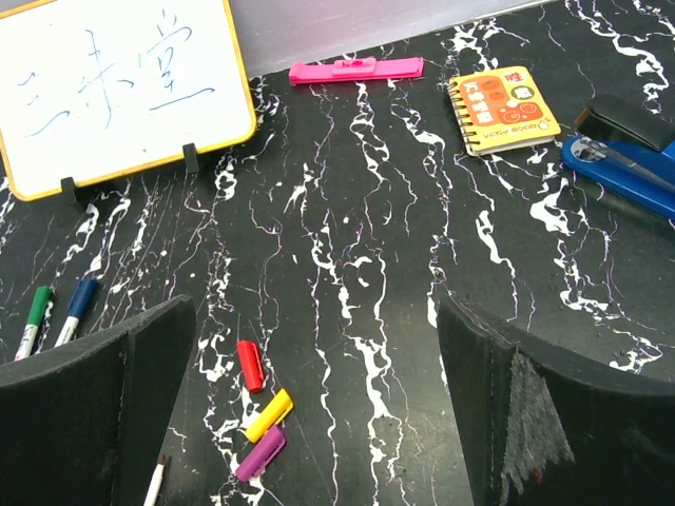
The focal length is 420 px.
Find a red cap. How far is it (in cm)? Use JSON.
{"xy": [247, 348], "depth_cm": 33.1}
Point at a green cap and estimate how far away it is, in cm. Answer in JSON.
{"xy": [43, 294], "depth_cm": 41.5}
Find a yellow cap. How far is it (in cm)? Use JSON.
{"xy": [275, 411], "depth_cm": 30.1}
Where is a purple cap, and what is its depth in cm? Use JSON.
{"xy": [272, 442], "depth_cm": 29.0}
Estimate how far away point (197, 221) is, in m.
0.428
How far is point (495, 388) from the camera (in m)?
0.098
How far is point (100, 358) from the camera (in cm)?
8.7
